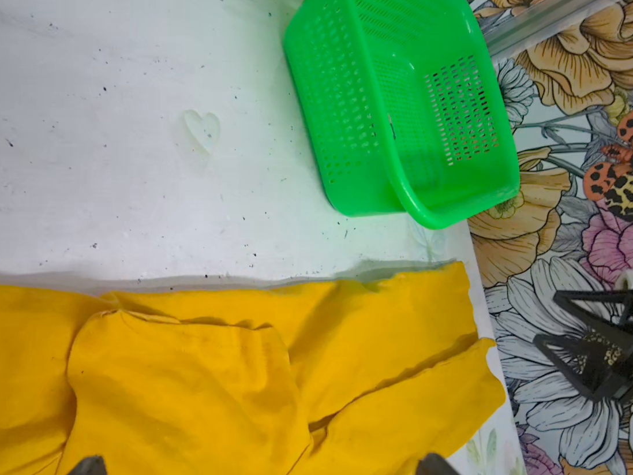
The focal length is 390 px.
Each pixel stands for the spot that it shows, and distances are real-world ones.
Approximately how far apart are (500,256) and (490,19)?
0.363 metres

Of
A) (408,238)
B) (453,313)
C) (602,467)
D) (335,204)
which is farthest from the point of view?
(602,467)

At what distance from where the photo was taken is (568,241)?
0.686 metres

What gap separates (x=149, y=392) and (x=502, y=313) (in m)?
0.687

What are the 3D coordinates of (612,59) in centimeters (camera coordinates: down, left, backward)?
(-23.9, -42.3, -64.9)

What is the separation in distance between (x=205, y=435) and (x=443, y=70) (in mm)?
580

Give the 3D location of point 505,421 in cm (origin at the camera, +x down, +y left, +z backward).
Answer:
(26.6, -28.3, -62.9)

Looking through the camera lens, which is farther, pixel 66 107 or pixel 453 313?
pixel 453 313

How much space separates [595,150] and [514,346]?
0.318 m

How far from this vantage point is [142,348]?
20.7 centimetres

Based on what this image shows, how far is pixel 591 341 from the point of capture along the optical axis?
0.539 m

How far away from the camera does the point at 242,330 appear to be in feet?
0.889

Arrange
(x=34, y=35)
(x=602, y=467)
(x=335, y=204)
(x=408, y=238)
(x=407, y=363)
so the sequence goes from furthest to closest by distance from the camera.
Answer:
(x=602, y=467) > (x=408, y=238) > (x=407, y=363) > (x=335, y=204) > (x=34, y=35)

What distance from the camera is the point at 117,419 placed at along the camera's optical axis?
190mm

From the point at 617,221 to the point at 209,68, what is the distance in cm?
63.3

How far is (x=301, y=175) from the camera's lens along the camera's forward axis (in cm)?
38.0

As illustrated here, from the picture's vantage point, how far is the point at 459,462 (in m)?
0.494

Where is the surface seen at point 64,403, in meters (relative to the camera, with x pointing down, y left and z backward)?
(0.077, 0.125, -0.172)

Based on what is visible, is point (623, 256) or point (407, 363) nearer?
point (407, 363)

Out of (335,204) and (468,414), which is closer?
(335,204)

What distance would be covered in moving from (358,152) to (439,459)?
0.283 meters

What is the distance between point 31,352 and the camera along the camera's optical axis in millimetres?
166

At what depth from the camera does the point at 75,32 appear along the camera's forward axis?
9.31 inches
